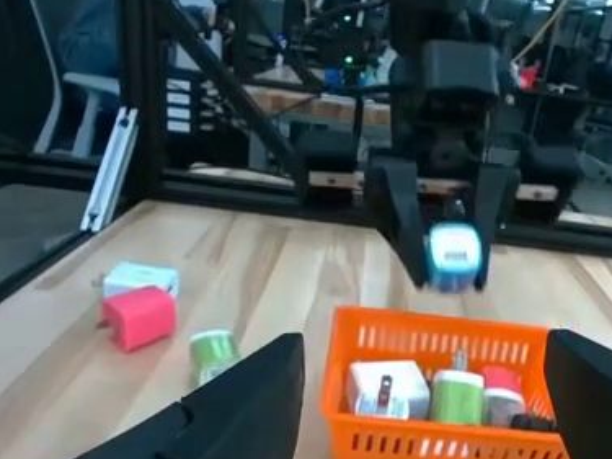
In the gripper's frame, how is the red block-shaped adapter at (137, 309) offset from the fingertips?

left 184 mm, down 100 mm, forward 239 mm

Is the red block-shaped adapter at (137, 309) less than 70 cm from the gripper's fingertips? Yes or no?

yes

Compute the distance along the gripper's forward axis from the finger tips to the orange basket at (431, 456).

129 mm

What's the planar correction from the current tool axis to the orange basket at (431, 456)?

right 12 mm, down 133 mm

